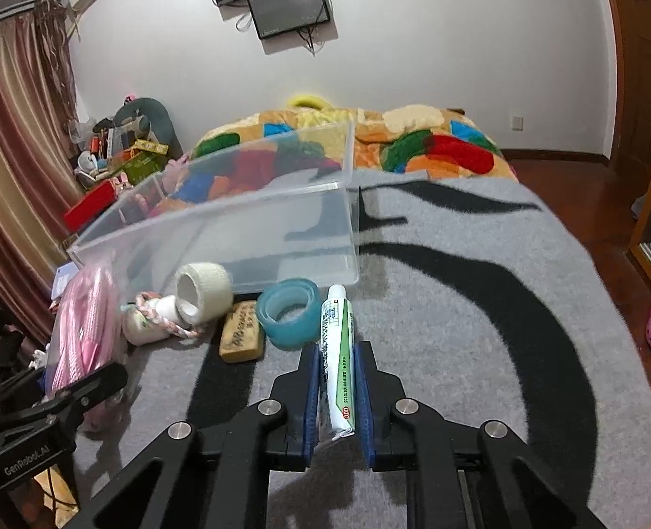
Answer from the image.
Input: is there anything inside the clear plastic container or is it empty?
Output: The clear plastic container looks empty.
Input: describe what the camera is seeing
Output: A black gripper holds a wrapped green and white tube over a grey and black blanket, with rolls of tape, a pink package and a clear plastic container nearby and a colorful quilt behind.
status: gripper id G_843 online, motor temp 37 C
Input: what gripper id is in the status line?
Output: The gripper id is G_843.
Input: Which object lies further away from the lens, the grey blanket at [479, 344] or the white tape roll at [202, 292]? Use a full sentence.
Output: Given the grey blanket at [479, 344] and the white tape roll at [202, 292], the farther one from the lens is the white tape roll.
Input: what is distance between the tan eraser block at [242, 330] and the point at [116, 94]
Reply in plain English.
Output: Straight-line distance, the tan eraser block at [242, 330] to the point at [116, 94]: 225.2 centimeters.
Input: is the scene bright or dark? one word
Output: Bright
